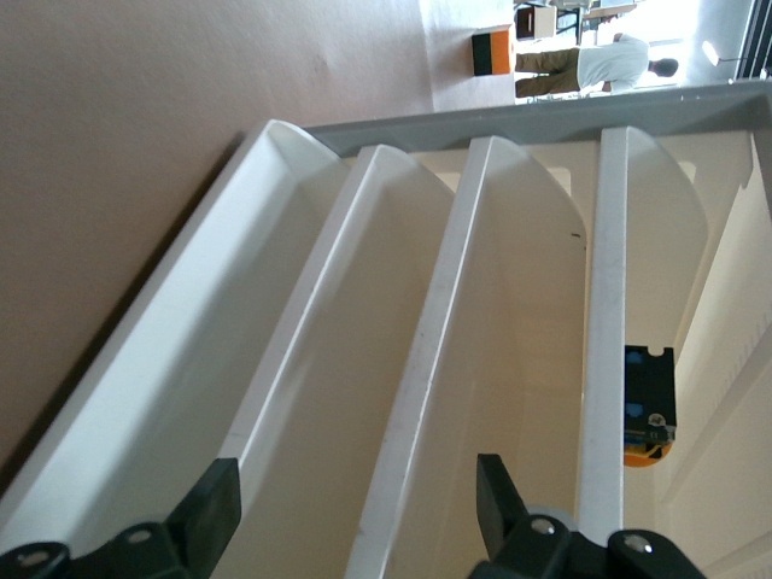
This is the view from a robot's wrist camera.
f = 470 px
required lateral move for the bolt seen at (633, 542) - right
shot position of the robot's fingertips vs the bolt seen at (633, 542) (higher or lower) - higher
